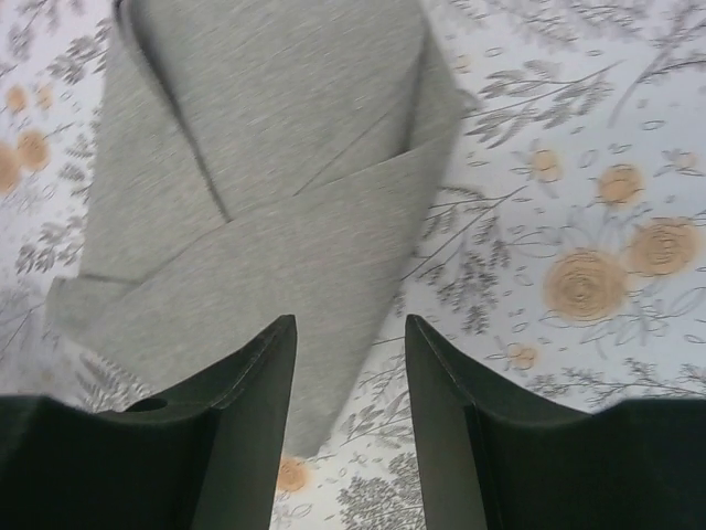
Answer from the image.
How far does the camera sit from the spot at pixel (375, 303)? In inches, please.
Around 10.5 inches.

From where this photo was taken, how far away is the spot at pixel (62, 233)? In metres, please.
Around 0.334 metres.

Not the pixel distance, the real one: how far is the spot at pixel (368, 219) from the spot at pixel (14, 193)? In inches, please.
Around 11.5 inches.

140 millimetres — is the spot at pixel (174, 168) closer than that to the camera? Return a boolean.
False

